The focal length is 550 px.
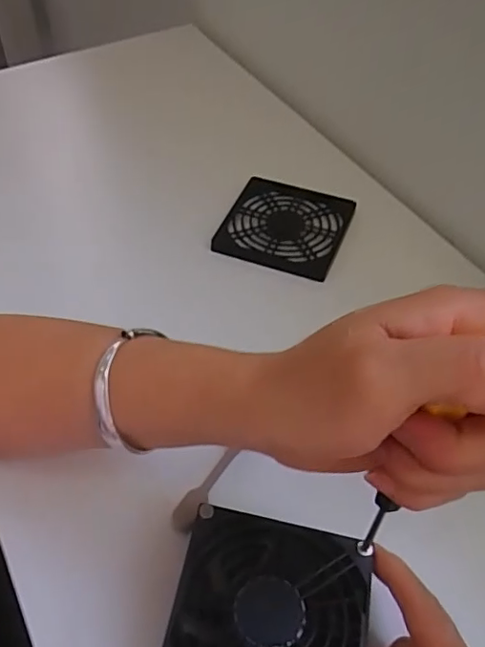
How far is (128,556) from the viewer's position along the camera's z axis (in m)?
0.293

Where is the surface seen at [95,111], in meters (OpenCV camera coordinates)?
(-0.191, -0.266, 0.733)

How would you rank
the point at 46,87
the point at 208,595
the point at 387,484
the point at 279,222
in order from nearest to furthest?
the point at 387,484 → the point at 208,595 → the point at 279,222 → the point at 46,87

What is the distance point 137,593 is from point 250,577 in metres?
0.066

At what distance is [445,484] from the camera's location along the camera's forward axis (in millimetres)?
196

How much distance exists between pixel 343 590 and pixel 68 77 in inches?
25.78

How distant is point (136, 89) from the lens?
0.729 metres

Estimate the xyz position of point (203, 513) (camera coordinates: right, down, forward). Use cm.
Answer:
(-2.1, 10.1, 28.3)

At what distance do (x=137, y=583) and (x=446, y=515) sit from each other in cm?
18.5

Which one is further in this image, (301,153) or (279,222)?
(301,153)

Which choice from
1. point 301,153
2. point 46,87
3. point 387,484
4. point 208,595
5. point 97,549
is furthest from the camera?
point 301,153

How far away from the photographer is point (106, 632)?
26.7 cm

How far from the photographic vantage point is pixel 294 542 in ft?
0.911

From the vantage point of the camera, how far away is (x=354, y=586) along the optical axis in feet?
0.877

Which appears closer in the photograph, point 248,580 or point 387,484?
point 387,484

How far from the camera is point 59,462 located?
0.324m

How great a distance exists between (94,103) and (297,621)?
0.666 m

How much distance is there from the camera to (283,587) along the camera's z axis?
26.2cm

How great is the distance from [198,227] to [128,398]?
58.8cm

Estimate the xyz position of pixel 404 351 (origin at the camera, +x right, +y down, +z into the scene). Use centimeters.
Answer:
(4.8, 1.0, 17.6)

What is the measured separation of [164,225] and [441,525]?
59.0 cm

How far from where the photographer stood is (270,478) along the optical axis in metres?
0.320

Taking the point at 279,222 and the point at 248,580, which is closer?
the point at 248,580
